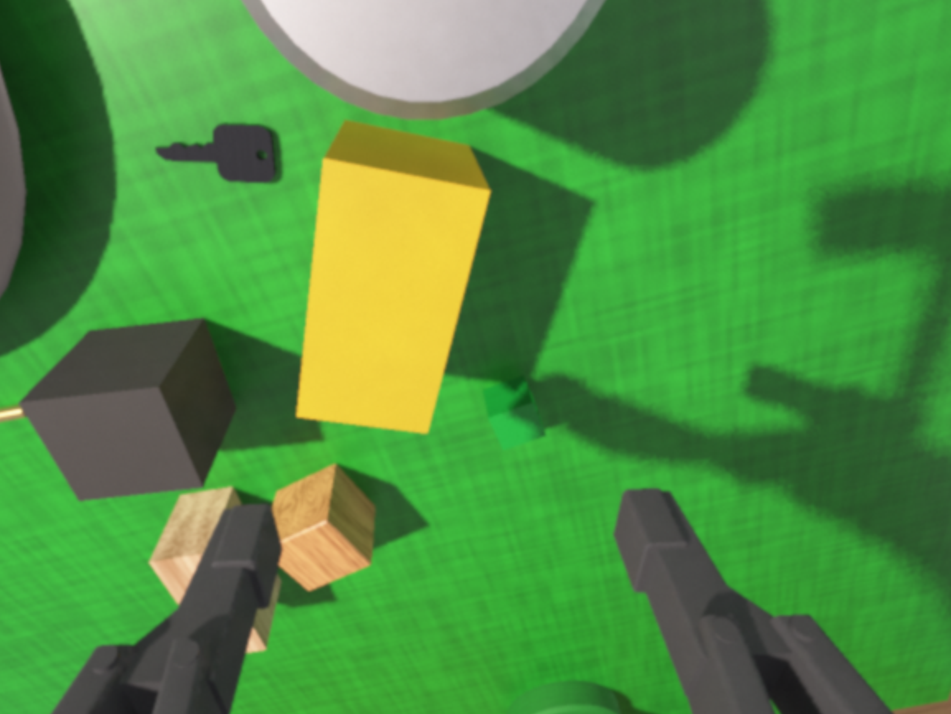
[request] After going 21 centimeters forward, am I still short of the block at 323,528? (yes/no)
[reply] no
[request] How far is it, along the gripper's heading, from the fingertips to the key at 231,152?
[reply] approx. 12.5 centimeters
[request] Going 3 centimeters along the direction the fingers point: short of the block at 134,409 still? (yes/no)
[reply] yes
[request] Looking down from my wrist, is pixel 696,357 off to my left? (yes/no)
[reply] no
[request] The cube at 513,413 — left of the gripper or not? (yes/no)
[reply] no
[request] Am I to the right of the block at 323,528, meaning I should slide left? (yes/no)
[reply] yes
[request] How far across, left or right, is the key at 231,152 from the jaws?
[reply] left 7.8 centimeters
